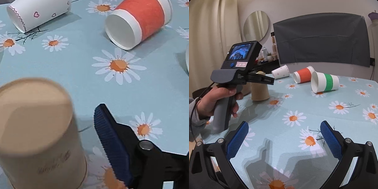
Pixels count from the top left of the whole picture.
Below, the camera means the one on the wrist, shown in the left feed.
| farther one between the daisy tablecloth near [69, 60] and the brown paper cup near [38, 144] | the daisy tablecloth |
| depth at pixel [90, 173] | 16 cm |
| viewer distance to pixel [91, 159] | 17 cm |
